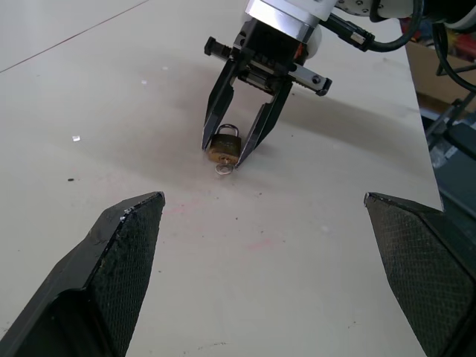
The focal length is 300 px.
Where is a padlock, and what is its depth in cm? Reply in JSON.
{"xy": [225, 145], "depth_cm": 21.8}
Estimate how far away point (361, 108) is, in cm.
31.3
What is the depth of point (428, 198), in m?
0.235
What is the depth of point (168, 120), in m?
0.232
